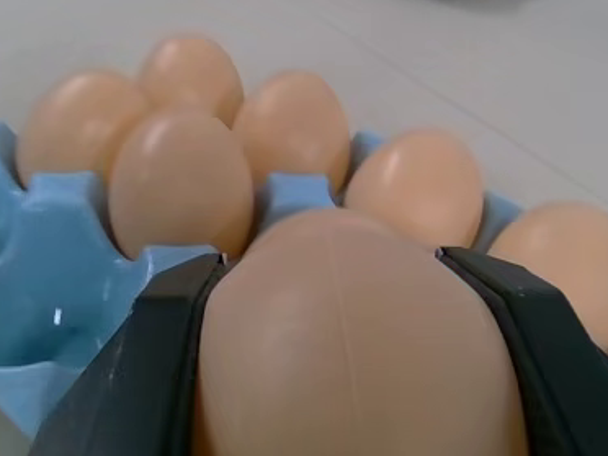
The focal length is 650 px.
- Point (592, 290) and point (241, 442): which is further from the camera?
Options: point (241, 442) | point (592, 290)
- point (592, 290)
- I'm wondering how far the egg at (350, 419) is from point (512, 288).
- 0.029 meters
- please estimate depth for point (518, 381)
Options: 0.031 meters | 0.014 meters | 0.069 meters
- 0.069 meters
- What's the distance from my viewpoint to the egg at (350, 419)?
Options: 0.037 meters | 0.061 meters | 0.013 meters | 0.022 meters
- 0.061 meters
